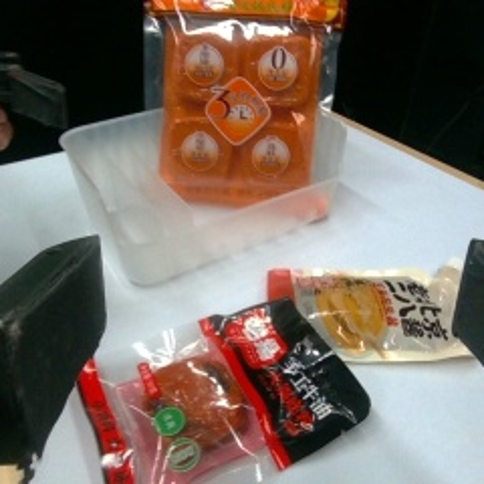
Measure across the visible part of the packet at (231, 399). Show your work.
Physical size ≈ 15.0 cm
Opposite edges: (99, 444), (342, 363)
Size in pixels = √((342 − 99)² + (444 − 363)²) = 256 px
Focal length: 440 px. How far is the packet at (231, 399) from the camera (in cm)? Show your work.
Depth = focal length × physical size ÷ size in pixels = 440 × 15.0 ÷ 256 = 25.8 cm
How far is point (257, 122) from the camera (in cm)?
41.3
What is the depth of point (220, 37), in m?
0.398
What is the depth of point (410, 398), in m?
0.281
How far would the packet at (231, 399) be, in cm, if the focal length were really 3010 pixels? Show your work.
Depth = focal length × physical size ÷ size in pixels = 3010 × 15.0 ÷ 256 = 176.4 cm
